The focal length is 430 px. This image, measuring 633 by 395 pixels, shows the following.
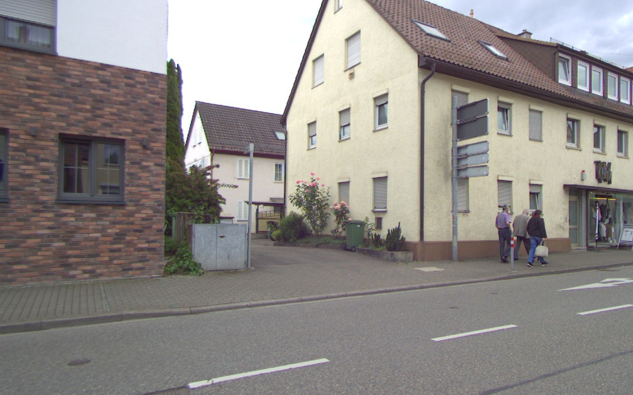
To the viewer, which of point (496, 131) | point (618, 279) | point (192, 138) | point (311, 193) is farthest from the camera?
point (192, 138)

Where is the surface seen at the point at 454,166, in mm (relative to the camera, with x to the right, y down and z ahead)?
(4329, -943, 13277)

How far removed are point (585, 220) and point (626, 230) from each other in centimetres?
261

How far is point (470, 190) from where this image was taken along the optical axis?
14233mm

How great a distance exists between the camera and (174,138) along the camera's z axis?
18.2 m

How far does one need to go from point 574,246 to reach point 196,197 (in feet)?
49.7

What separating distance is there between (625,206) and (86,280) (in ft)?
79.0

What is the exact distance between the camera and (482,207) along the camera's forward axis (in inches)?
570

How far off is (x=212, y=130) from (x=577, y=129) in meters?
22.4

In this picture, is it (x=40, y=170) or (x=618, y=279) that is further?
(x=618, y=279)

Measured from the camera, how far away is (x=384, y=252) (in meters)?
12.9

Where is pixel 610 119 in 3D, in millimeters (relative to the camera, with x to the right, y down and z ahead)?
(13359, -3411, 18921)

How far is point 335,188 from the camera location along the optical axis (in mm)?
17011

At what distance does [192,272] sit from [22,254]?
303cm

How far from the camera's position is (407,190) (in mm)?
13215

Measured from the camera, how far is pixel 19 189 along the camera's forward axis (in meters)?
8.09

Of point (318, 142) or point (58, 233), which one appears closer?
point (58, 233)

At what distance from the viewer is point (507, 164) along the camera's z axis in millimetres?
15217

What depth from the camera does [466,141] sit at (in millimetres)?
12904

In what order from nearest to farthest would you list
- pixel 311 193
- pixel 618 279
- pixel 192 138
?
1. pixel 618 279
2. pixel 311 193
3. pixel 192 138

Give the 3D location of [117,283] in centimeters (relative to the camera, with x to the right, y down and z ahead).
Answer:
(-373, 157, 818)

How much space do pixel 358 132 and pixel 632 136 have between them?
14281 mm

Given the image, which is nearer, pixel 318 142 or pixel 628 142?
pixel 318 142
